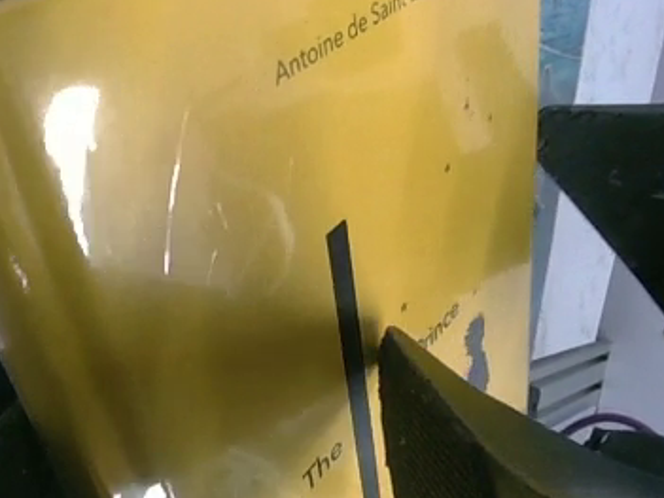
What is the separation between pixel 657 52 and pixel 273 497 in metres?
0.681

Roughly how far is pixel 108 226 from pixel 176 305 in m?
0.017

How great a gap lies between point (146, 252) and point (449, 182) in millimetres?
82

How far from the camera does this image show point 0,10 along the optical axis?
70mm

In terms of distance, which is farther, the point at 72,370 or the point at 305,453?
the point at 305,453

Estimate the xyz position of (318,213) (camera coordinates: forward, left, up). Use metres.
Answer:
(0.121, 0.002, 0.006)

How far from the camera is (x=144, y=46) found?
0.279 ft

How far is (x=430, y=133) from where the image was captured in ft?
0.483

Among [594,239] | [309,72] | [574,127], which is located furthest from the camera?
[594,239]

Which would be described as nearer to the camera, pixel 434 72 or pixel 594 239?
pixel 434 72

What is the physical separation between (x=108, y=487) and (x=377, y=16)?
0.084m

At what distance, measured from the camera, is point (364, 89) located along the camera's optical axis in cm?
12.5

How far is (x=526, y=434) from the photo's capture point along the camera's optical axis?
9.6 centimetres

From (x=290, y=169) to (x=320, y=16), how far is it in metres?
0.023

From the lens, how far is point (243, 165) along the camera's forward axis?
0.104 m

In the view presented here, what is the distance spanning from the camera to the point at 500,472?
8.3 centimetres

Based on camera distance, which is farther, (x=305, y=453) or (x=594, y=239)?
(x=594, y=239)

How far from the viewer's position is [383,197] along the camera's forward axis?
5.38 inches

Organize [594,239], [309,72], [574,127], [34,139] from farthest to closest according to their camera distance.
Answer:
[594,239]
[574,127]
[309,72]
[34,139]

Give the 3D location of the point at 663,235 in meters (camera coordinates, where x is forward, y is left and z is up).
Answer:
(0.255, -0.107, 0.004)

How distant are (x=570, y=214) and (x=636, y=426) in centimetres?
28.7

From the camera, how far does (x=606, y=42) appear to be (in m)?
0.588

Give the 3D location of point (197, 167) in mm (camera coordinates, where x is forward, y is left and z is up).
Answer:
(97, 18, 11)
